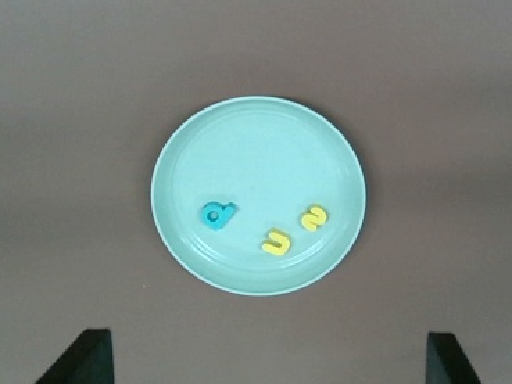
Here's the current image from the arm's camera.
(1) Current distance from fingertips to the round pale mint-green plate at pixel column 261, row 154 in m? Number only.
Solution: 0.349
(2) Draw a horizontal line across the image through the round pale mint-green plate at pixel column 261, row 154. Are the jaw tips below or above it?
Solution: below
